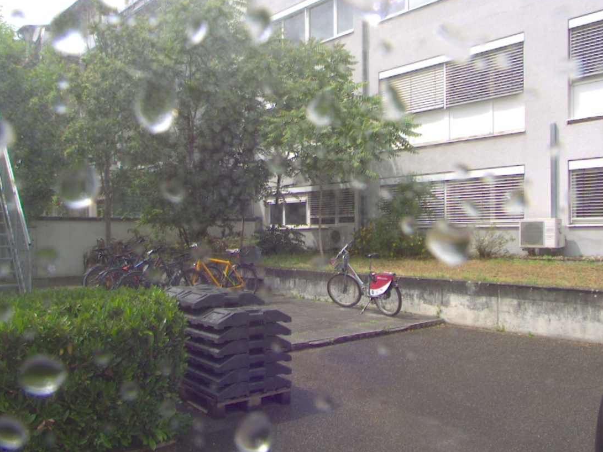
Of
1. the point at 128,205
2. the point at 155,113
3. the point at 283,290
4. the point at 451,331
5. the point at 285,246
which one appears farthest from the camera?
the point at 128,205

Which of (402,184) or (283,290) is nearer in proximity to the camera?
(283,290)

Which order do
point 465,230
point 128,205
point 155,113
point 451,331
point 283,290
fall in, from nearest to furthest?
point 451,331, point 283,290, point 155,113, point 465,230, point 128,205

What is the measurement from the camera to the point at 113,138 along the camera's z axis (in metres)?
12.5

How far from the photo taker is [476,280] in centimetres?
884

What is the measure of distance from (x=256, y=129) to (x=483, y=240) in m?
5.93

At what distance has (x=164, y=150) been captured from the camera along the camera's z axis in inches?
473

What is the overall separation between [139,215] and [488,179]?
915cm

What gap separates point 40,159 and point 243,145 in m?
6.37

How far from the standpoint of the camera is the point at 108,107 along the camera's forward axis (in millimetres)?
11256

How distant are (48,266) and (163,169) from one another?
513 cm

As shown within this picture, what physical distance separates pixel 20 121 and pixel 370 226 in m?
10.2

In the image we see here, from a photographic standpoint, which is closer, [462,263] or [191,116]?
[462,263]

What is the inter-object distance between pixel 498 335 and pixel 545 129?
6999 millimetres

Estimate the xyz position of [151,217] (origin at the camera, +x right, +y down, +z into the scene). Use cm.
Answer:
(-432, -22, 1531)

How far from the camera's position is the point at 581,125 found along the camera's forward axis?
12675mm

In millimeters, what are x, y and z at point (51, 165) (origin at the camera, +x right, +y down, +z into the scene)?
(-7225, -1689, 15142)

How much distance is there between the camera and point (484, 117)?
1442 cm

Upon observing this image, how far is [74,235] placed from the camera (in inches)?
630

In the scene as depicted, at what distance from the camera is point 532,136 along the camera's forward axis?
1338 cm

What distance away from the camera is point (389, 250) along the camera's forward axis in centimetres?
1365

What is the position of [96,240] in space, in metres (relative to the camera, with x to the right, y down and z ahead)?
(-6.39, 0.42, 16.45)

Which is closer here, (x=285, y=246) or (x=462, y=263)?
(x=462, y=263)
